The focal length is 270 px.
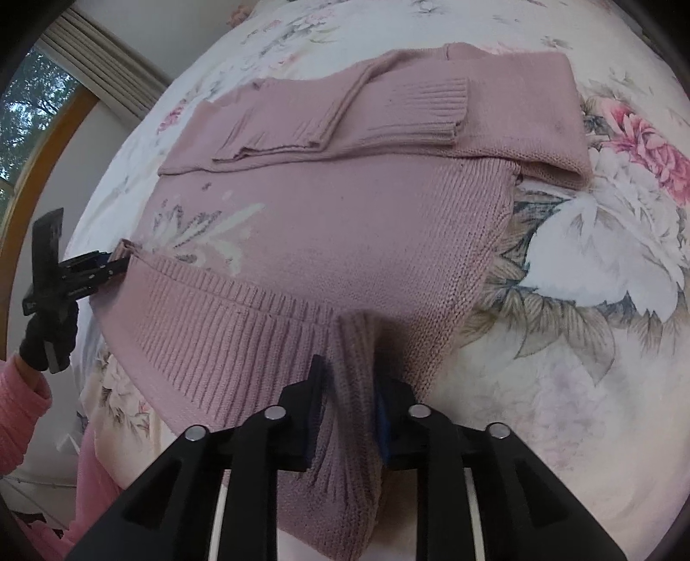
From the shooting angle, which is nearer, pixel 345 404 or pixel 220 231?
pixel 345 404

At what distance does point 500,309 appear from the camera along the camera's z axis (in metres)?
0.102

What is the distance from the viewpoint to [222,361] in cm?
15.1

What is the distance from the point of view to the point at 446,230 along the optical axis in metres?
0.119

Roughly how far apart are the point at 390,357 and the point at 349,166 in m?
0.135

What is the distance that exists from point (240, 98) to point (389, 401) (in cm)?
44.3

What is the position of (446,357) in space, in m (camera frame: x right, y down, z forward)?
(0.044, 0.028, 0.107)

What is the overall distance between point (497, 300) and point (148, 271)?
0.305 meters

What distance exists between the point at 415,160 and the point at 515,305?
0.109 meters

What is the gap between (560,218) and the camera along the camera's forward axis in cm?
9.9

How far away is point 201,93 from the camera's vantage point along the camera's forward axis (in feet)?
1.380

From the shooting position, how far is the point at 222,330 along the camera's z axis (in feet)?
0.531

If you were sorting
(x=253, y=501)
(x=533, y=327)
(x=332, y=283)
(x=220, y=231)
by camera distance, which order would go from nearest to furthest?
(x=253, y=501), (x=533, y=327), (x=332, y=283), (x=220, y=231)

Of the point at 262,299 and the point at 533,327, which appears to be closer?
the point at 533,327

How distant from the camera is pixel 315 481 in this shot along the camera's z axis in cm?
10.0

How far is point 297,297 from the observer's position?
14.8cm

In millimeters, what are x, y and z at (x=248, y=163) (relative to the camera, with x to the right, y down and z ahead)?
(-96, -129, 227)
